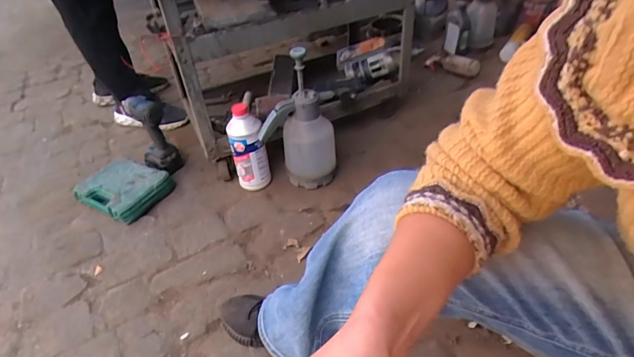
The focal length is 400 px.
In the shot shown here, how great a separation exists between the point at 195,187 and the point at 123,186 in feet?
0.608

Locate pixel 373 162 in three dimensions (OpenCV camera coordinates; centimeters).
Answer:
(18.1, -5.0, 129.8)

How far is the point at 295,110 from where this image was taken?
3.383 feet

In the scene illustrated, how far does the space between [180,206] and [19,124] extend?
2.383 feet

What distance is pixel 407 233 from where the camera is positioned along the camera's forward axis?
0.345 m

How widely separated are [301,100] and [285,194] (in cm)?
26.1

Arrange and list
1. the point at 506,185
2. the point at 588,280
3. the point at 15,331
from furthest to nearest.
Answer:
the point at 15,331 → the point at 588,280 → the point at 506,185

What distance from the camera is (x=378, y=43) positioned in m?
1.476

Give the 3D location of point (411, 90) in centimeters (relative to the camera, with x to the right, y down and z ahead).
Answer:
(35.9, -33.4, 153.5)

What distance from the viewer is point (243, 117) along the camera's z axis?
3.340 feet

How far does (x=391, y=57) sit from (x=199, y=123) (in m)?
0.723

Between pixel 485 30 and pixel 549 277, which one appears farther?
pixel 485 30

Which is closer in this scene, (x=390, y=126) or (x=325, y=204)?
(x=325, y=204)

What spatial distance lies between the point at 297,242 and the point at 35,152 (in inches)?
35.22

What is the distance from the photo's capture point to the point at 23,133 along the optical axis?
1.306 meters

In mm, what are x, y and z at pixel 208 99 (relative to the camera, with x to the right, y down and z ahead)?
(-338, -248, 1256)

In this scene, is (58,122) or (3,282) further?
(58,122)

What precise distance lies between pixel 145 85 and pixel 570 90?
4.367 feet

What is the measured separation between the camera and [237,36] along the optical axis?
972mm

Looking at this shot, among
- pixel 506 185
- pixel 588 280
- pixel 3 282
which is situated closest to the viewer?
pixel 506 185

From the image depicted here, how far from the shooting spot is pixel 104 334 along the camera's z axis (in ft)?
2.756

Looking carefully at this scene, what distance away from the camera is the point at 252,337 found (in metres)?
0.780

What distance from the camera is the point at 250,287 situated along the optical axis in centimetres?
91.8
